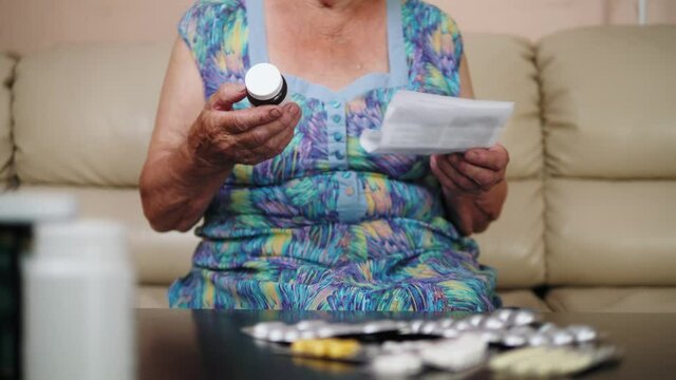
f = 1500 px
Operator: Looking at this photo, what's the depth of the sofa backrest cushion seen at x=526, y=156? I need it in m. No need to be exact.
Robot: ~3.5 m.
